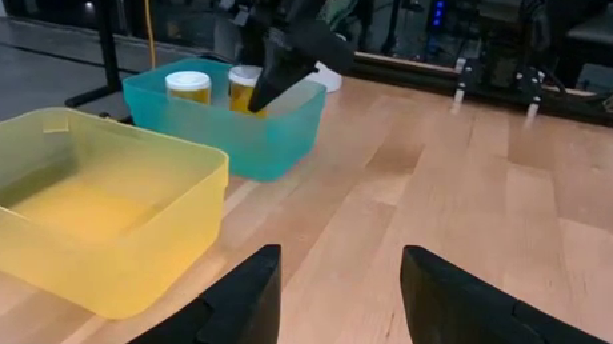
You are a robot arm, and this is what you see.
### Need depth of the teal-green bin @ (221, 138) from the camera.
(1) 40.2 centimetres (2) 19.9 centimetres
(1) 40.2 centimetres

### Could you estimate how far point (41, 315) is from the camera?
(1) 55.3 centimetres (2) 25.4 centimetres (3) 17.2 centimetres (4) 37.5 centimetres
(2) 25.4 centimetres

### Let me know the depth of point (451, 183).
(1) 44.0 centimetres (2) 24.1 centimetres
(1) 44.0 centimetres

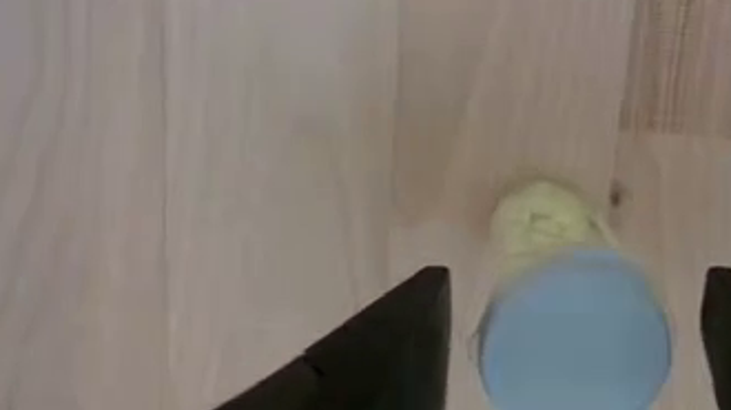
### Need depth of point (590, 165) from the camera.
(1) 31.9 centimetres (2) 14.8 centimetres
(2) 14.8 centimetres

### Could you estimate how far the white cap @ (574, 366) is from the camera?
(1) 9.2 centimetres (2) 16.9 centimetres (3) 2.8 centimetres (4) 5.1 centimetres
(1) 9.2 centimetres

### Let me know the depth of point (351, 395).
(1) 7.0 centimetres (2) 12.8 centimetres
(1) 7.0 centimetres

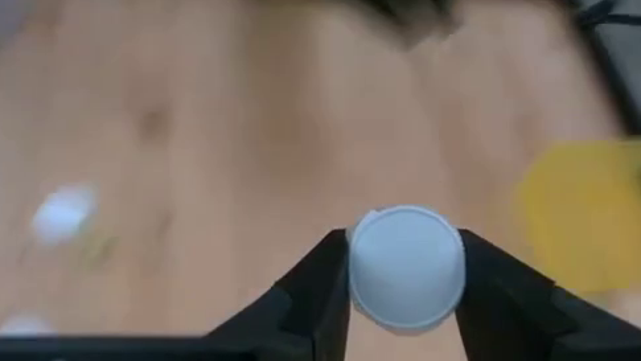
### Need depth of the medicine bottle @ (406, 269) from the camera.
(1) 9.3 centimetres (2) 35.0 centimetres (3) 18.1 centimetres
(1) 9.3 centimetres

### Could you estimate how far point (192, 299) is from the camera?
(1) 14.5 centimetres (2) 30.9 centimetres
(2) 30.9 centimetres

### Let me know the depth of point (450, 181).
(1) 23.7 centimetres (2) 39.9 centimetres
(2) 39.9 centimetres

